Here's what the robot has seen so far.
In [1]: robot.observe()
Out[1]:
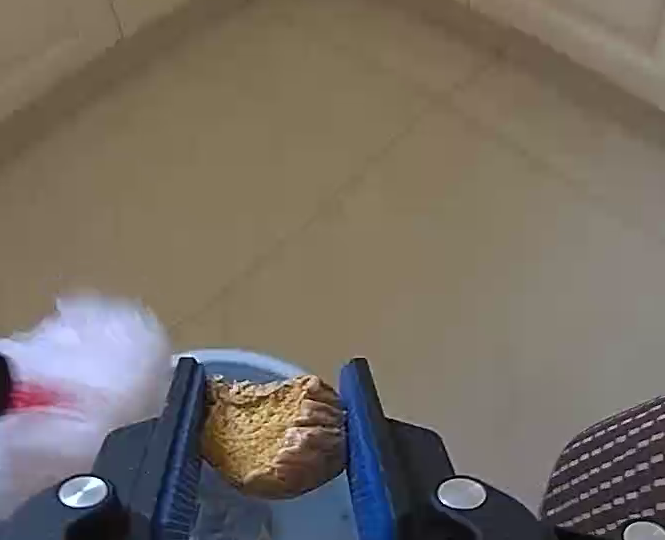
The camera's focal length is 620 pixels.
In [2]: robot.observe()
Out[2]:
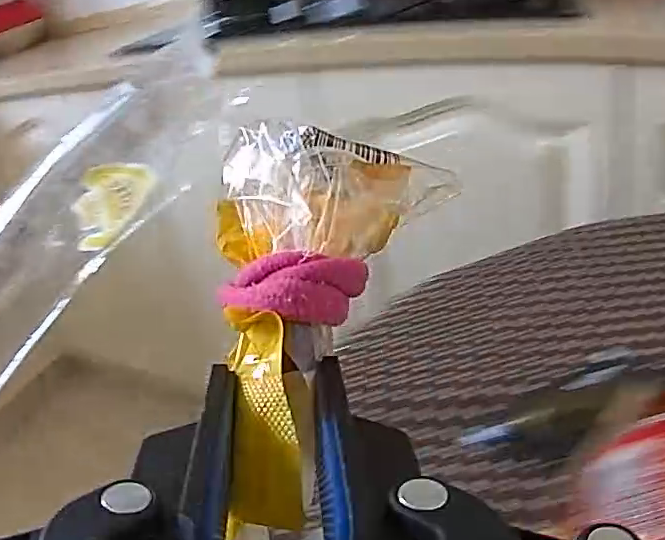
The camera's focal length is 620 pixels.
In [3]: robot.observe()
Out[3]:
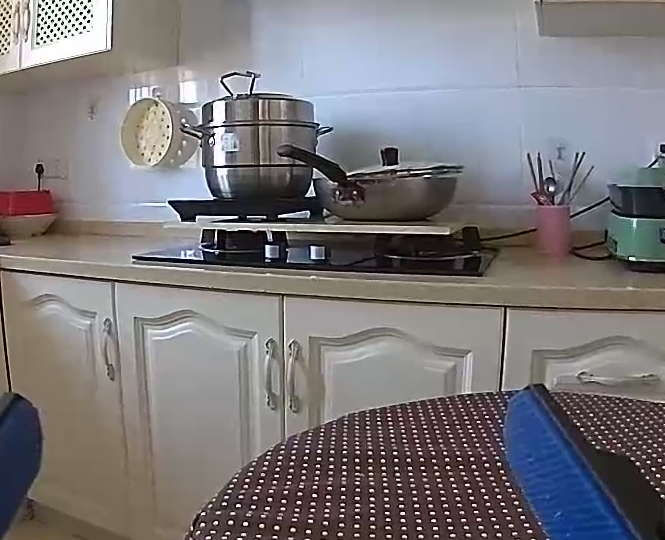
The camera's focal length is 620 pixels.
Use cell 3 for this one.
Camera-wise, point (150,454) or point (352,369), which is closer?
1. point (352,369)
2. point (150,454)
1
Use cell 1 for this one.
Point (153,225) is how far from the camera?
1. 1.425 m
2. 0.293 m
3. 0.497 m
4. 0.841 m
4
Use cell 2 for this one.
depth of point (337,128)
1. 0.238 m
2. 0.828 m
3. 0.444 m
2
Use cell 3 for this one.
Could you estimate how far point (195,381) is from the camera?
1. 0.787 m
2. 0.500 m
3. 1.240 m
3
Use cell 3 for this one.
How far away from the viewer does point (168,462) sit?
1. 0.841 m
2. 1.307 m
2
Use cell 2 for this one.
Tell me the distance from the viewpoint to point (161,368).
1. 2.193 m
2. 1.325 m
2
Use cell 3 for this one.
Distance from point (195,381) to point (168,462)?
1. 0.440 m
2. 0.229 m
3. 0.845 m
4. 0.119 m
2
